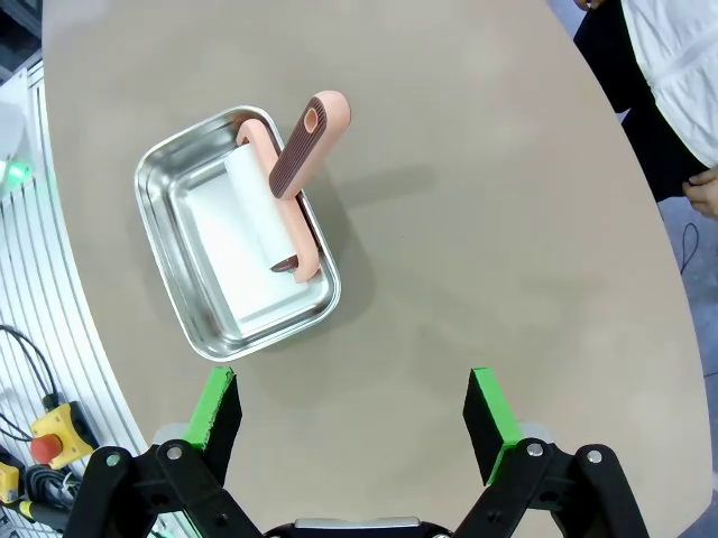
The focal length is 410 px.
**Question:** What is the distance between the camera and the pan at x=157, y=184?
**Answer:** around 32.3 centimeters

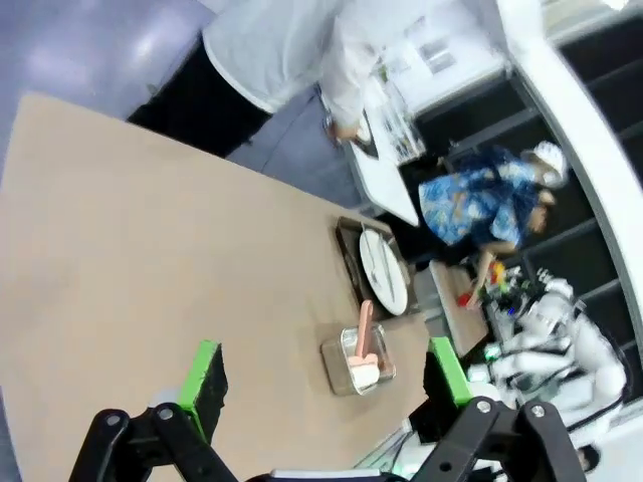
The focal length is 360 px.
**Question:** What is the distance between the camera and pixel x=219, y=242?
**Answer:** around 55.1 centimeters

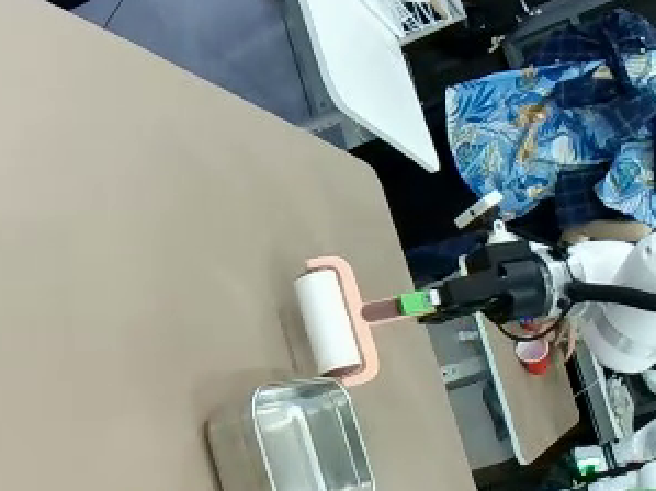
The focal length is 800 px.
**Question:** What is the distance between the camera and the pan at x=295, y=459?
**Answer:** around 65.7 centimeters

